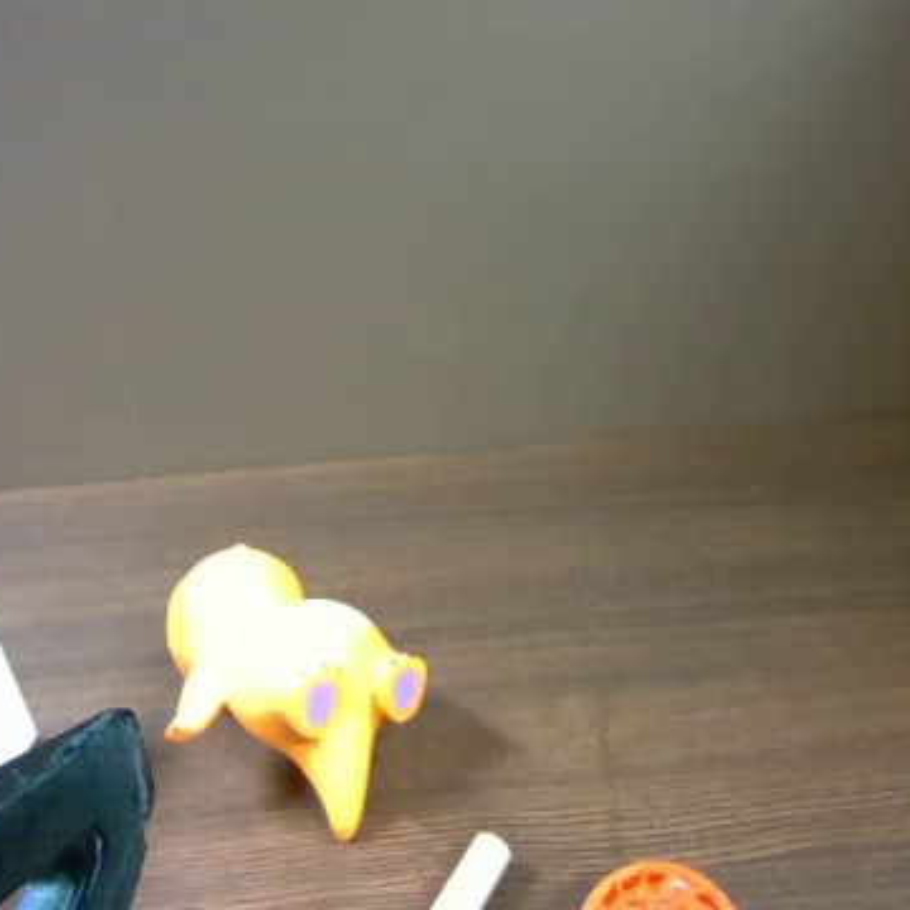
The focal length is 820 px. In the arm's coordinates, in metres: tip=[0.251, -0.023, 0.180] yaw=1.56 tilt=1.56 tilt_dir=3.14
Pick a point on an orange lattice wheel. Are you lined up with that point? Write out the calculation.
Orange lattice wheel: at (655, 873)
Where the gripper would land if lowered vertically: below the image
Offset right in the image: about 0.025 m
Offset up in the image: about 0.117 m
Image right, in the arm's axes = (cos(yaw), sin(yaw)) = (cos(1.56), sin(1.56)) = (0.011, 1.000)
Image up, in the arm's axes = (-sin(yaw), cos(yaw)) = (-1.000, 0.011)
Move = offset right * image right + offset up * image up = 0.025 * (0.011, 1.000) + 0.117 * (-1.000, 0.011) = (-0.117, 0.026) m
New position = tip + move = (0.251, -0.023) + (-0.117, 0.026) = (0.134, 0.003) m
Length of the move = sqrt((-0.117)^2 + 0.026^2) = 0.120 m
Lined up (within 0.02 m)? 0.120 >= 0.02, so no
